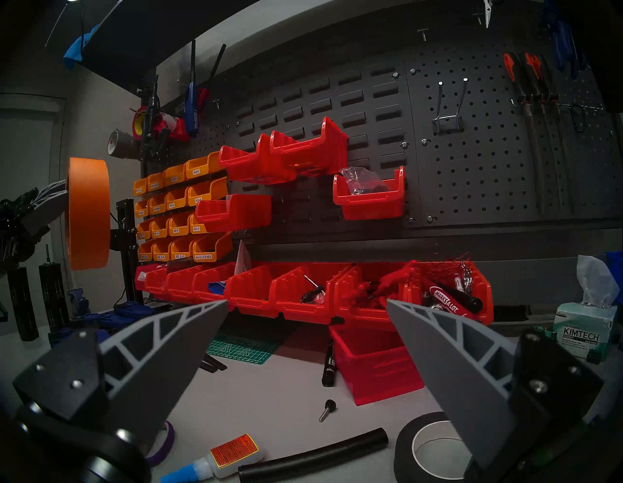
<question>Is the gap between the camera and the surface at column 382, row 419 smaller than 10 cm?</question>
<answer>nope</answer>
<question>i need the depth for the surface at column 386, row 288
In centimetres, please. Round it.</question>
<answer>35 cm</answer>
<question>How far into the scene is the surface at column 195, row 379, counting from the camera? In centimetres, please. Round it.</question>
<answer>37 cm</answer>
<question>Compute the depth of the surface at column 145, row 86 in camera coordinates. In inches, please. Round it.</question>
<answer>33 in</answer>
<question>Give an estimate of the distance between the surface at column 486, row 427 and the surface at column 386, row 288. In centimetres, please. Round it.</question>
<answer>32 cm</answer>
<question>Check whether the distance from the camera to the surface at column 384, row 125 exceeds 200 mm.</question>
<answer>yep</answer>
